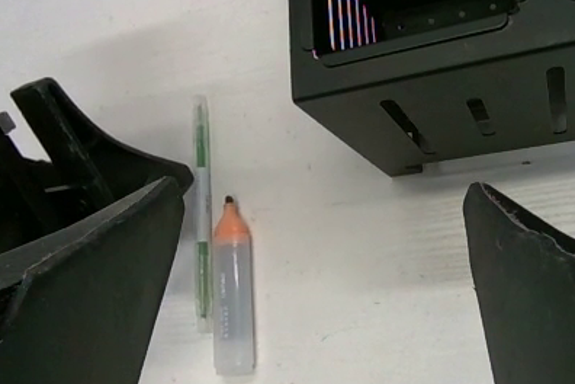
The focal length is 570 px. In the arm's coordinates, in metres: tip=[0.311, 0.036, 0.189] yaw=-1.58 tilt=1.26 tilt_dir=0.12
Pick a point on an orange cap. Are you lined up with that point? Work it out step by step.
Orange cap: pixel (231, 232)
Spot straight below the gripper: (454, 269)
Gap right in the picture ≈ -0.130 m
Gap up in the picture ≈ 0.026 m
Picture right, in the arm's axes = (cos(yaw), sin(yaw)) = (cos(-1.58), sin(-1.58)) = (-0.009, -1.000)
Picture up, in the arm's axes = (-sin(yaw), cos(yaw)) = (1.000, -0.009)
Move = gap right × picture right + gap up × picture up = -0.130 × (-0.009, -1.000) + 0.026 × (1.000, -0.009) = (0.027, 0.130) m
New position = tip + move = (0.311, 0.036) + (0.027, 0.130) = (0.338, 0.166) m
Length of the move = √(0.027² + 0.130²) = 0.133 m
Lined up (within 0.02 m)? 0.133 ≥ 0.02, so no
